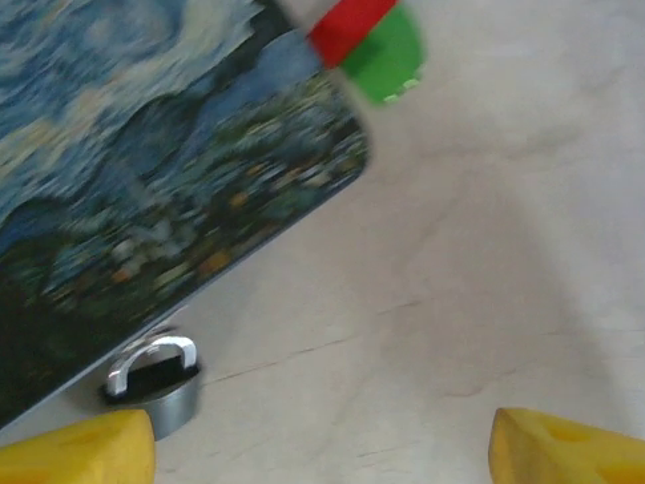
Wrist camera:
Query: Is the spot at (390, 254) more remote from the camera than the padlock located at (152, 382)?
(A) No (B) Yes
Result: B
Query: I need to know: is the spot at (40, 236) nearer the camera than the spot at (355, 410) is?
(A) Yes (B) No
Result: A
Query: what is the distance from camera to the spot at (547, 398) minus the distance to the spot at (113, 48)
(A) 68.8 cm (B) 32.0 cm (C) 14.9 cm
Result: C
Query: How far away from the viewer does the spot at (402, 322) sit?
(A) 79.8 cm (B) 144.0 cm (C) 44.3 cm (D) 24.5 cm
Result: D
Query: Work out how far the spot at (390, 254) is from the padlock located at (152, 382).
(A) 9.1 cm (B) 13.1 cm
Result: B
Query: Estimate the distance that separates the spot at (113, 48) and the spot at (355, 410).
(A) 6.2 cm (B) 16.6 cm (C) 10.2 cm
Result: B
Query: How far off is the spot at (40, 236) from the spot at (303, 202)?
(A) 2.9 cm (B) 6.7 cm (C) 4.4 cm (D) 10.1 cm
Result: B
